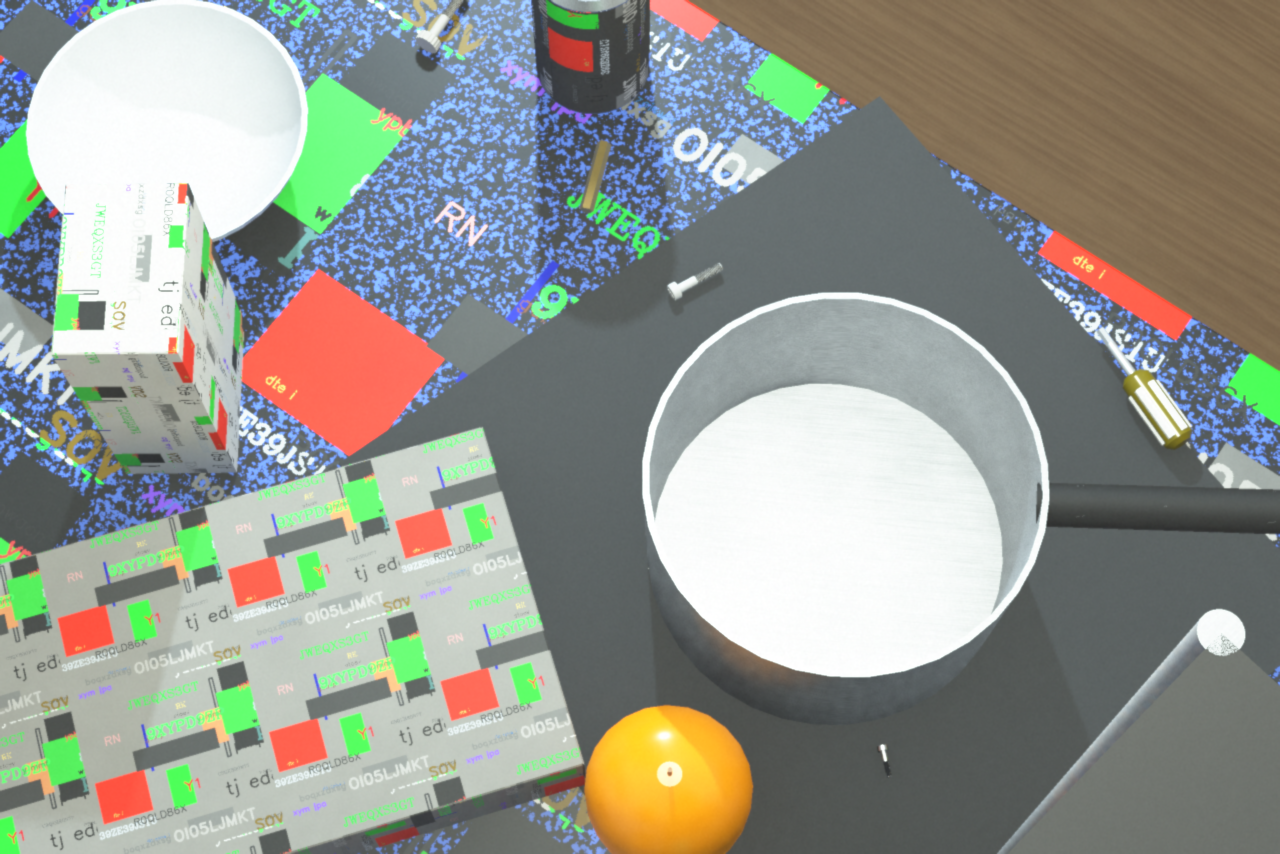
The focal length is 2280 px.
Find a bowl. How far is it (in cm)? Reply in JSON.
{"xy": [172, 109], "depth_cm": 131.7}
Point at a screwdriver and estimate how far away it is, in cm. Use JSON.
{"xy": [1151, 401], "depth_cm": 124.0}
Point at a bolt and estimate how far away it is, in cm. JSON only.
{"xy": [692, 281], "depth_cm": 127.5}
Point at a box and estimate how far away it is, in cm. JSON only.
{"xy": [149, 327], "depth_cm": 108.6}
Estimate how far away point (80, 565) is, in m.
1.171
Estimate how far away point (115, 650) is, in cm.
115.5
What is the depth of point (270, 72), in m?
1.296
